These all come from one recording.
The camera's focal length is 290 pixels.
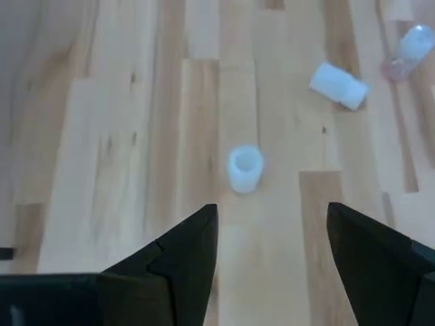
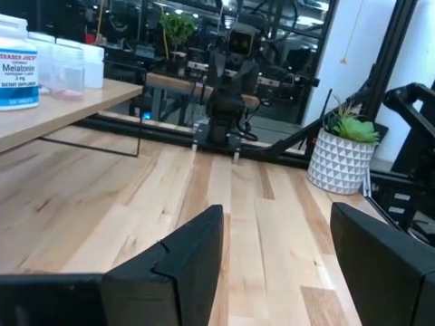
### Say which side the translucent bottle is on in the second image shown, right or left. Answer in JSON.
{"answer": "left"}

